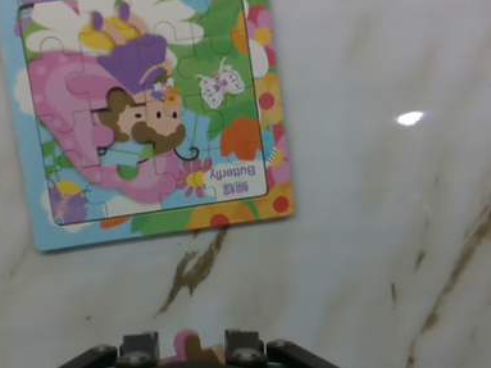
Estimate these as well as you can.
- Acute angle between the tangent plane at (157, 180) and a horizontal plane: 1°
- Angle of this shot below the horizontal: 83°
